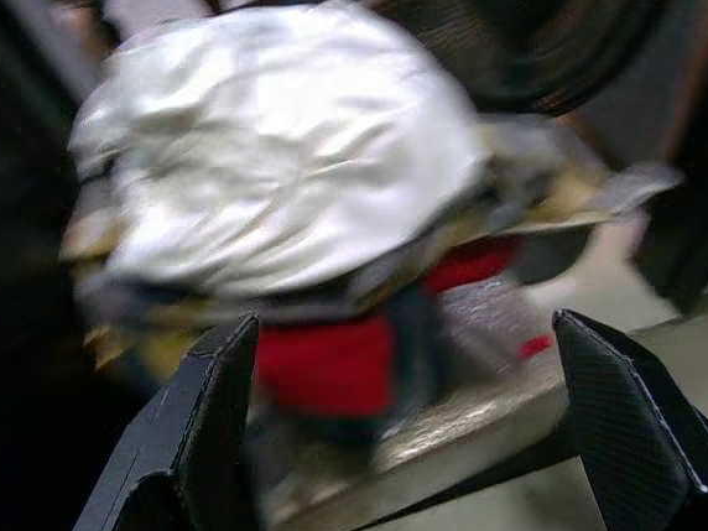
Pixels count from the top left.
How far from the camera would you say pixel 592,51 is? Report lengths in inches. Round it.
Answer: 25 in
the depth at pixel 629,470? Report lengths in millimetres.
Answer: 79 mm
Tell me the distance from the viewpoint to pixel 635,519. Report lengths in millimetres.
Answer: 78 mm
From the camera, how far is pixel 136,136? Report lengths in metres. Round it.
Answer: 0.33 m
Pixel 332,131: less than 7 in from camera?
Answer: No
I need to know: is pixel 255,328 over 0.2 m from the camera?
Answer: No
